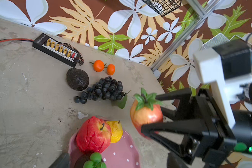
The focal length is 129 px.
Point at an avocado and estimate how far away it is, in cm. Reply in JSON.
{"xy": [77, 79], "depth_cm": 35.7}
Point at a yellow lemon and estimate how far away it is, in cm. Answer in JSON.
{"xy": [115, 131], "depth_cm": 31.6}
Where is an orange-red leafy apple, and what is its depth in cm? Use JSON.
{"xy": [146, 113], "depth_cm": 18.9}
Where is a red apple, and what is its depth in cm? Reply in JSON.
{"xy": [93, 135], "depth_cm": 25.6}
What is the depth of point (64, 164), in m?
0.085
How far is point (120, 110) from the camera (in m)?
0.455
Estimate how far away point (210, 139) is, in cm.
14.8
